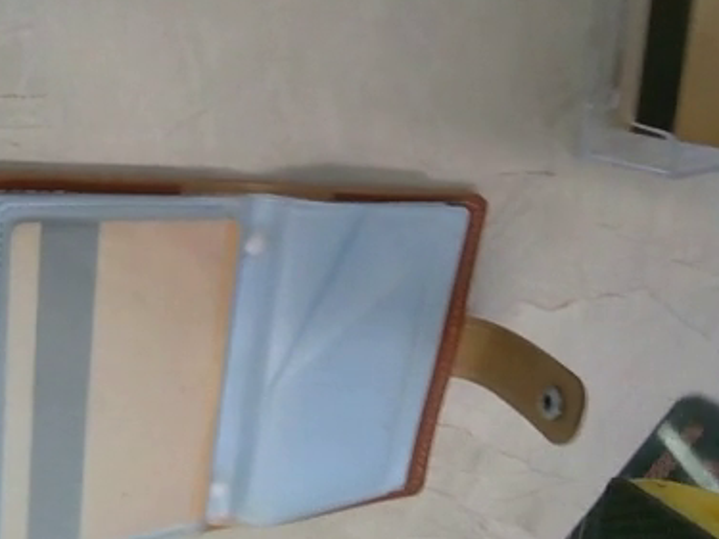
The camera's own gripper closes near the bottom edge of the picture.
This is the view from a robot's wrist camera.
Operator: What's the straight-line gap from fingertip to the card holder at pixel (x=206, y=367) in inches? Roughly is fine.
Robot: 4 inches
